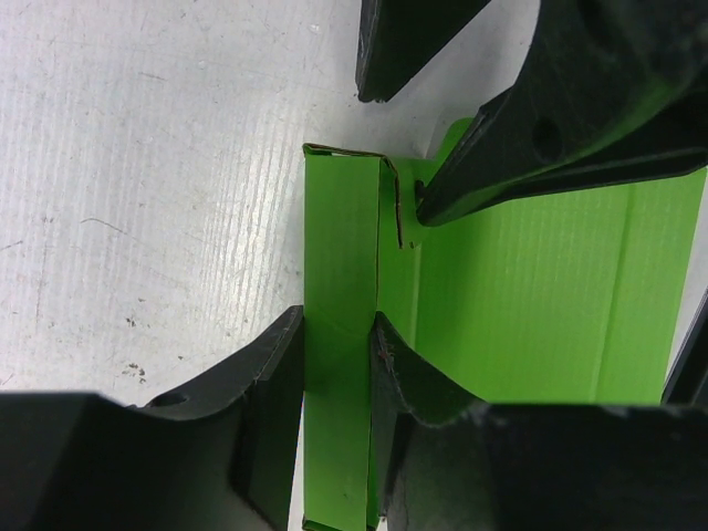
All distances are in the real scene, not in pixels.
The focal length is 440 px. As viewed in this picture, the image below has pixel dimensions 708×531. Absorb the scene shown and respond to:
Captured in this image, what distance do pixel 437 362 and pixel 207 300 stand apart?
11.2 cm

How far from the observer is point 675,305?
0.195 m

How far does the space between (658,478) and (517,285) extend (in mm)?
174

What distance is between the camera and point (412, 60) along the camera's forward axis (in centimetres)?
14.7

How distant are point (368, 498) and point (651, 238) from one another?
0.531 feet

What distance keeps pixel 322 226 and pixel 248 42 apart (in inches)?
4.16

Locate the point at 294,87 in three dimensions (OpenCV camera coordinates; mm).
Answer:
(-24, -78, 185)

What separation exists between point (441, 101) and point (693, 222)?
12.2 centimetres

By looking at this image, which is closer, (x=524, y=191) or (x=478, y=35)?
(x=524, y=191)

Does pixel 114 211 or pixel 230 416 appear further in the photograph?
pixel 114 211

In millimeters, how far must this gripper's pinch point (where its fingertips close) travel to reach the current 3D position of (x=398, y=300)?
37

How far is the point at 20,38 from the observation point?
0.176 meters

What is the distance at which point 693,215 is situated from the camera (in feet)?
0.615

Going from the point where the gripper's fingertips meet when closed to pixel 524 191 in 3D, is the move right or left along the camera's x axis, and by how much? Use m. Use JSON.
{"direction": "right", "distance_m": 0.055}

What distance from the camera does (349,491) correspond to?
0.465ft

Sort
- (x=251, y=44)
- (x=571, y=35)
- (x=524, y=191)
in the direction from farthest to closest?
(x=251, y=44)
(x=524, y=191)
(x=571, y=35)

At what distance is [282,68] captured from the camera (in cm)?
18.3

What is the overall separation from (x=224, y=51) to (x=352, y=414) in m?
0.154

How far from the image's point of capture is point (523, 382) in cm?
20.4

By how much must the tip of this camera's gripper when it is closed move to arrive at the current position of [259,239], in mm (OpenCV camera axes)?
(-37, -31, 49)

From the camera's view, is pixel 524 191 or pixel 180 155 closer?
pixel 524 191

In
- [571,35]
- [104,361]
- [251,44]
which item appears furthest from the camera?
[104,361]

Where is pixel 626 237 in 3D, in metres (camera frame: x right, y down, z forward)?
(0.121, -0.015, 0.190)

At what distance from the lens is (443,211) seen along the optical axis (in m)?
0.141

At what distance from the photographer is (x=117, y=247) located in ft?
0.645

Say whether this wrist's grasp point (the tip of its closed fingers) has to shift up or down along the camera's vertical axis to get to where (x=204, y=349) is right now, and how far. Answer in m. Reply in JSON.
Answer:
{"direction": "down", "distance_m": 0.021}

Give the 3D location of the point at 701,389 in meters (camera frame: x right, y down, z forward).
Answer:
(0.185, 0.063, 0.228)
